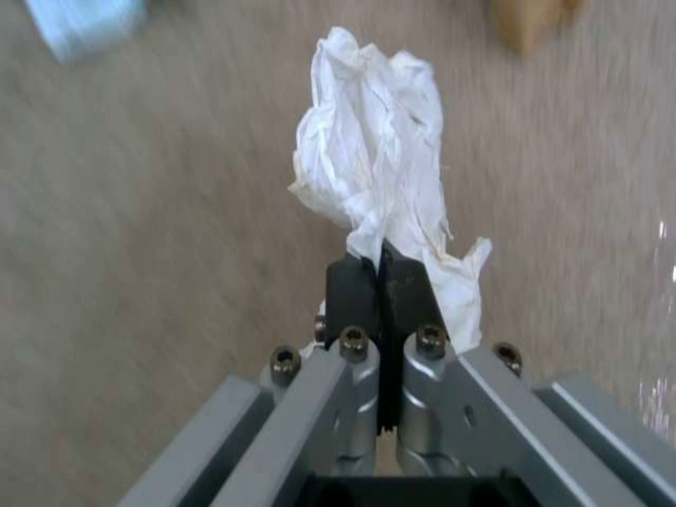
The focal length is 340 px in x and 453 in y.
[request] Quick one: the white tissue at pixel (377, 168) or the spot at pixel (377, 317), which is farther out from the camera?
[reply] The white tissue at pixel (377, 168)
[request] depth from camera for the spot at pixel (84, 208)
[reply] 6.0 inches
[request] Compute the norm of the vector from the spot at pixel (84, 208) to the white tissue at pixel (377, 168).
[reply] 5.2 inches
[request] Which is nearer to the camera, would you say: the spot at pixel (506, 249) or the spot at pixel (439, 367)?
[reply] The spot at pixel (439, 367)
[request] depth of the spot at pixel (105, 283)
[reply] 5.8 inches
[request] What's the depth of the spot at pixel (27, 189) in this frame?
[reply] 5.9 inches
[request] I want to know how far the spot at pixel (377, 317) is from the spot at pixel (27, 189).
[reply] 6.4 inches
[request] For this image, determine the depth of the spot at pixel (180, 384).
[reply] 5.7 inches
